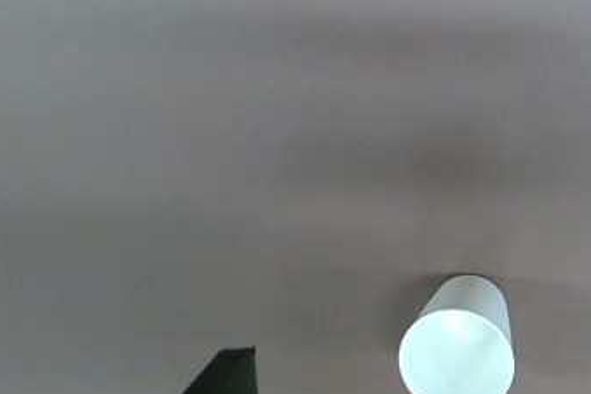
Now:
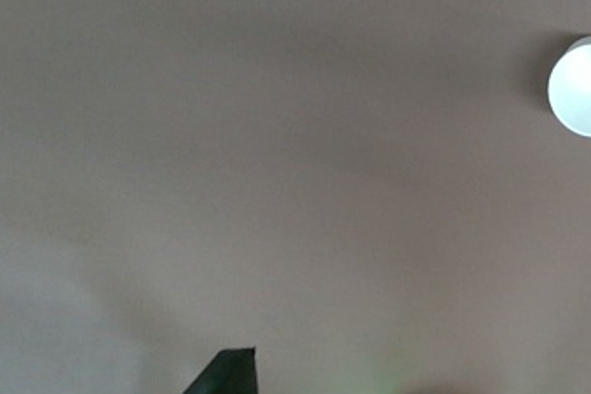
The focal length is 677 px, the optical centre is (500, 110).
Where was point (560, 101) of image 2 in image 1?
[417, 382]
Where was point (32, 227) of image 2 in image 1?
out of view
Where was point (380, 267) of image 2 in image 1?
out of view
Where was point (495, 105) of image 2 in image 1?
[367, 366]
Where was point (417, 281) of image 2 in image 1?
out of view
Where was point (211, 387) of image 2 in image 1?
on the gripper
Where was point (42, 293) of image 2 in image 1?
out of view
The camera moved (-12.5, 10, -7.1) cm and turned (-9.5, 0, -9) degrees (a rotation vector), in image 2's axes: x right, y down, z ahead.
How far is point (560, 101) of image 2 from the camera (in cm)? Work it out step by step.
Same point in image 1: (417, 382)
Lens distortion: small
With the camera's turn undone = (417, 382) rotated by (9.5, 0, 9) degrees = (390, 244)
Shift in x = 390 − 560 = -170 px
Pixels from centre = 390 − 500 = -110 px
Depth = (focal length × move right − pixels from centre × move ahead) / shift = (677 × (-12.5) − (-110) × (-7.1)) / (-170) = (-8462.5 − 781) / (-170) = -9243.5 / (-170) = 54.4 cm
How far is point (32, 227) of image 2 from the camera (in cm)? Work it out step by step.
Same point in image 1: out of view, so can't triangulate
Depth ≈ 74.1 cm
